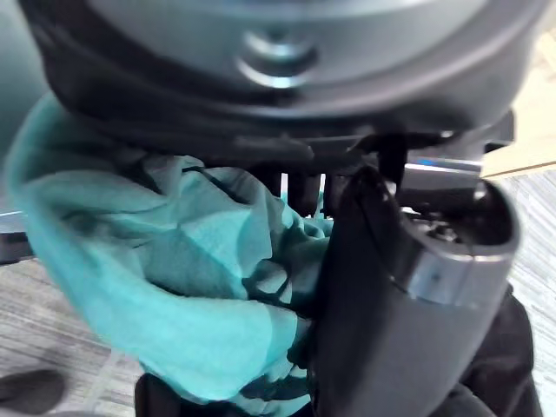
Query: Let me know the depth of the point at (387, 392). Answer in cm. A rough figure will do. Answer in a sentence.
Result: Looking through the camera, the point at (387, 392) is about 6 cm away.
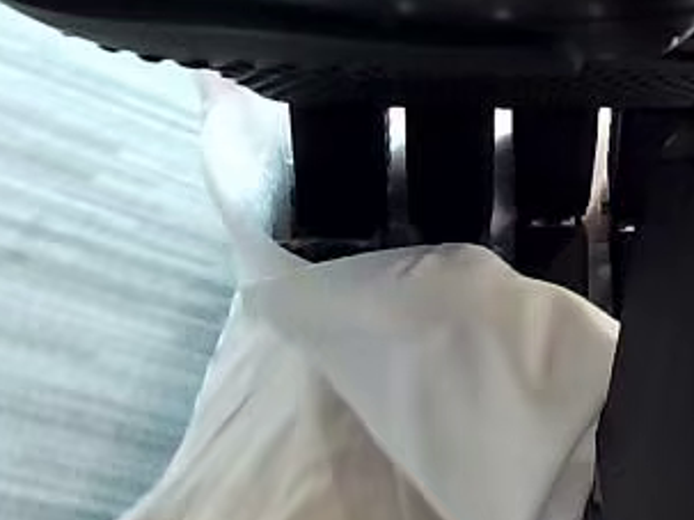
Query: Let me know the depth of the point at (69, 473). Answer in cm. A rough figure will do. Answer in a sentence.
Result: Looking through the camera, the point at (69, 473) is about 85 cm away.
